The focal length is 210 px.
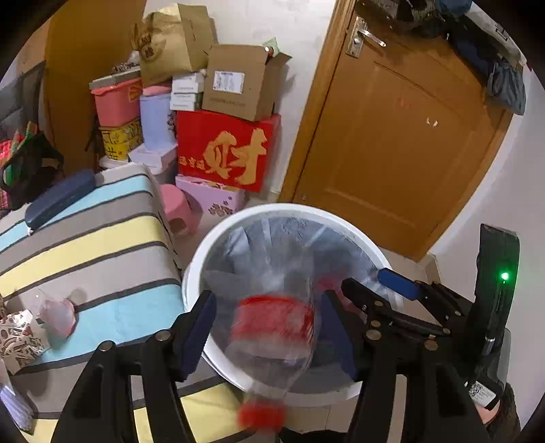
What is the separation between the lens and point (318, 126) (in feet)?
2.340

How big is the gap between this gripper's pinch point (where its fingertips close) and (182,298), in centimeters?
9.4

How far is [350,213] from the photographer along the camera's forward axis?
95.0 centimetres

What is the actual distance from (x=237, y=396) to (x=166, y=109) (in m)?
0.907

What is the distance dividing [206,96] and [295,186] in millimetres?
554

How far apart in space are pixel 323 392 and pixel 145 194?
31.1cm

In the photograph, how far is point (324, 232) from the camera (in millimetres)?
289

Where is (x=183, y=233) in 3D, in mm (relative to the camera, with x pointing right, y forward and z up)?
(-364, 827, 18)

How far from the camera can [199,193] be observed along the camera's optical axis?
0.873 m

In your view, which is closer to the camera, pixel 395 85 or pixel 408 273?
pixel 395 85

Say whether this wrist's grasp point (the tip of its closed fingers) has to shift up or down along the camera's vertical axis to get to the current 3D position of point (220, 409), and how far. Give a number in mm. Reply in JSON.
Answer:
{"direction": "down", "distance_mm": 94}

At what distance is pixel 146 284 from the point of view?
6.71 inches

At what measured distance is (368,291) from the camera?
15.4 centimetres

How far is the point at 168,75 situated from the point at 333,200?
2.916 ft

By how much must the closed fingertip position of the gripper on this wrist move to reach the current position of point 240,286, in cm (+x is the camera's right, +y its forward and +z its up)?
(-4.3, 17.3, -3.6)

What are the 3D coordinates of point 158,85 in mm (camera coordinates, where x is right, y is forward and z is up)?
(-443, 574, 608)

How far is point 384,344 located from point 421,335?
6.9 centimetres

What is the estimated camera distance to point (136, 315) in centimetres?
14.8

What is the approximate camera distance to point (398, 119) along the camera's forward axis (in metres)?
0.585

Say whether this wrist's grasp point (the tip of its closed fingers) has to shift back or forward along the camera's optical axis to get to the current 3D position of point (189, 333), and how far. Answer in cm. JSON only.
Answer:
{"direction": "back", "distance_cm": 5.5}

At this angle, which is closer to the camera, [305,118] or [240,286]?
[240,286]

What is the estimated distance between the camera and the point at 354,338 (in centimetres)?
7.3

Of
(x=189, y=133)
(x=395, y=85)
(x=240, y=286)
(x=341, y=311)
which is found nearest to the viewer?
(x=341, y=311)

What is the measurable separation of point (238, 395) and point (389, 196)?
954 millimetres

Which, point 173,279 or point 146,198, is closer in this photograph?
point 173,279

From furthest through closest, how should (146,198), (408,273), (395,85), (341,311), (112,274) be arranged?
(408,273) > (395,85) > (146,198) > (112,274) > (341,311)

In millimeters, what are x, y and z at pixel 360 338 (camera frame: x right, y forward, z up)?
(37, 73, -41)
